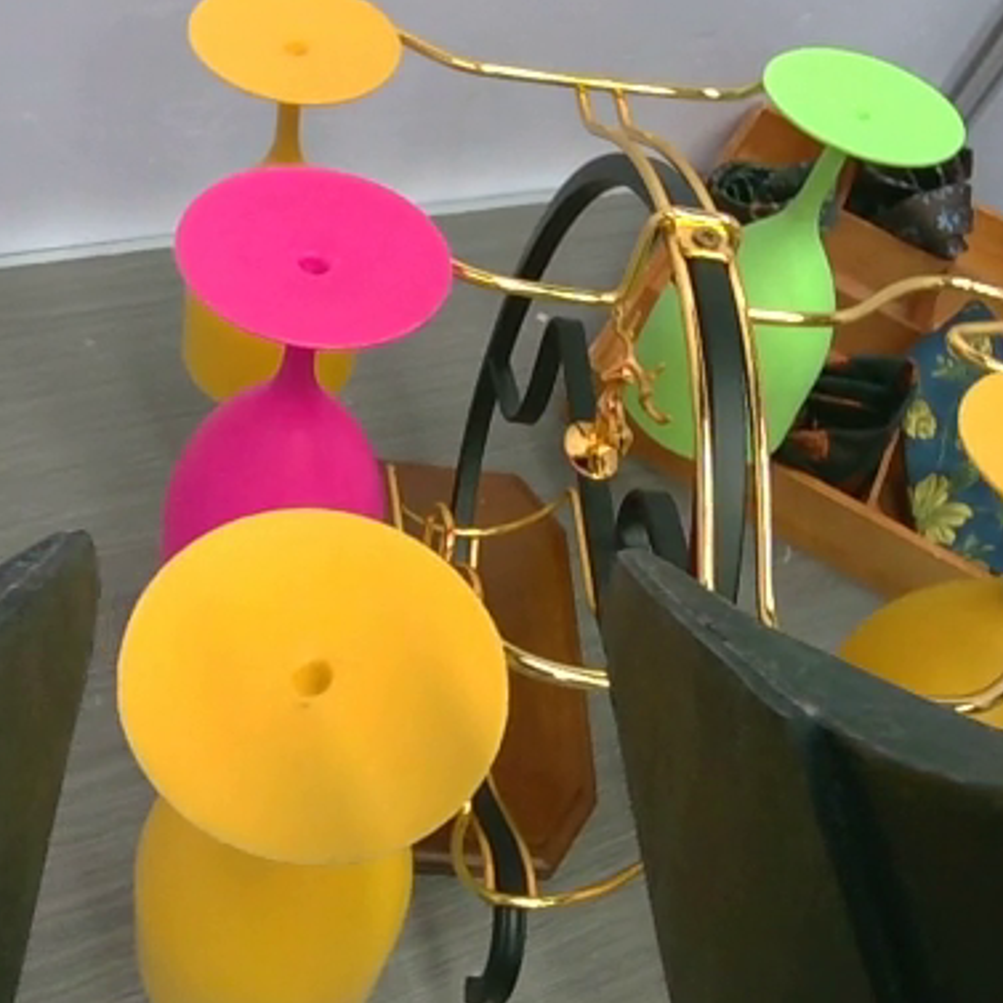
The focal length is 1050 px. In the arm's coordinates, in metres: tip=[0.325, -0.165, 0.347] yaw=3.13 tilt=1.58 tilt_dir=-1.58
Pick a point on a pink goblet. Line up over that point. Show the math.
Pink goblet: at (317, 259)
Spot straight below the gripper: (304, 725)
Error right in the picture ≈ -0.002 m
Error up in the picture ≈ 0.138 m
Picture right, in the arm's axes = (cos(yaw), sin(yaw)) = (cos(3.13), sin(3.13)) = (-1.000, 0.012)
Picture up, in the arm's axes = (-sin(yaw), cos(yaw)) = (-0.012, -1.000)
Move = error right × picture right + error up × picture up = -0.002 × (-1.000, 0.012) + 0.138 × (-0.012, -1.000) = (0.000, -0.138) m
Target = tip + move = (0.325, -0.165) + (0.000, -0.138) = (0.325, -0.303) m
Distance to move = √(0.000² + (-0.138)²) = 0.138 m
Lined up to begin with (within 0.02 m)? 0.138 ≥ 0.02, so no
